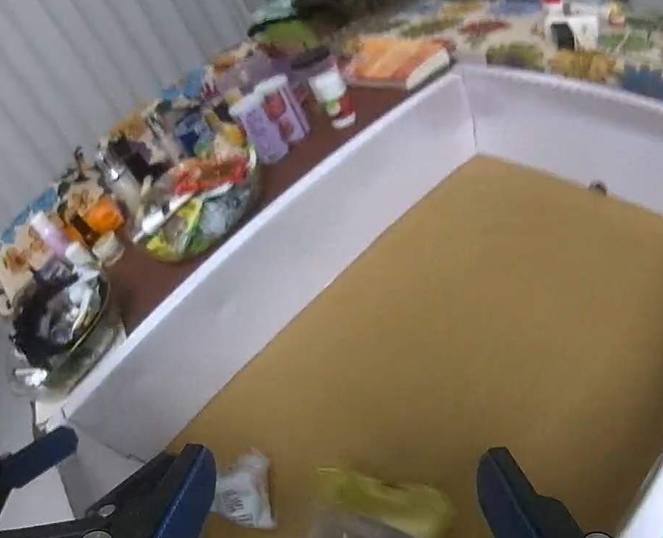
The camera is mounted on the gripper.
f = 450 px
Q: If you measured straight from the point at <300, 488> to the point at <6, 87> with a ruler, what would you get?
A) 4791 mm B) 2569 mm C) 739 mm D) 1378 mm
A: B
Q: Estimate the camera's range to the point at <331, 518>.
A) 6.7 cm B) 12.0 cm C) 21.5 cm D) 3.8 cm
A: C
